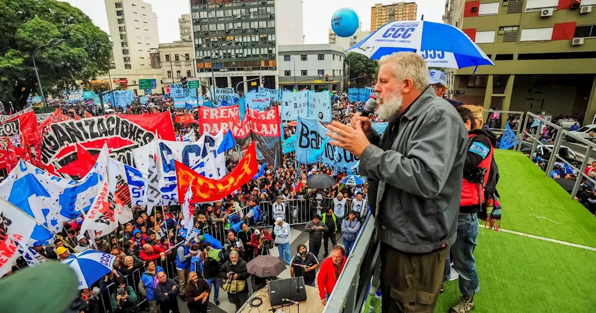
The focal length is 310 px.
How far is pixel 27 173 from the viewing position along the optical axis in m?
7.87

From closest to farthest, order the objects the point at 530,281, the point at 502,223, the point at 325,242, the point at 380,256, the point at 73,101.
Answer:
the point at 380,256 → the point at 530,281 → the point at 502,223 → the point at 325,242 → the point at 73,101

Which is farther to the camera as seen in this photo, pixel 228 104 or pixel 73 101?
pixel 73 101

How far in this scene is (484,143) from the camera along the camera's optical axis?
3043 mm

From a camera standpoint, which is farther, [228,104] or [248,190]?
[228,104]

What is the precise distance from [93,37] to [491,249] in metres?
41.2

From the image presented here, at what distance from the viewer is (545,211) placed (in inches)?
241

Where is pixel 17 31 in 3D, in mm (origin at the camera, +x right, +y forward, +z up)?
(-25111, 27859, 11191)

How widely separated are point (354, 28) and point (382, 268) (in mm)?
9639

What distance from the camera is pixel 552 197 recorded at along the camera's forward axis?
6762 millimetres

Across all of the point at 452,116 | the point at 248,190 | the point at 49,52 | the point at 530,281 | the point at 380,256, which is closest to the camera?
the point at 452,116

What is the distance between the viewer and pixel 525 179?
7.95 m

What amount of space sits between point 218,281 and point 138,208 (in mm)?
5265

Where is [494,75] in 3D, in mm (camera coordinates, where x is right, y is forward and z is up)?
(21648, 34250, 8890)

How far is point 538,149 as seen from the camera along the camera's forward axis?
553 inches

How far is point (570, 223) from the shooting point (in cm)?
561

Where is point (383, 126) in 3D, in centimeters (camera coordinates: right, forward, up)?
(277, 1009, 97)

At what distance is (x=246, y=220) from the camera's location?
11445 mm

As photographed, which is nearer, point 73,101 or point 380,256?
point 380,256

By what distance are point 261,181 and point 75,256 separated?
9.09m

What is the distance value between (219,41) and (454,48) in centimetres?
7309

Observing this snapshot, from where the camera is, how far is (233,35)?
229 ft

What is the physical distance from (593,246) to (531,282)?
181 centimetres
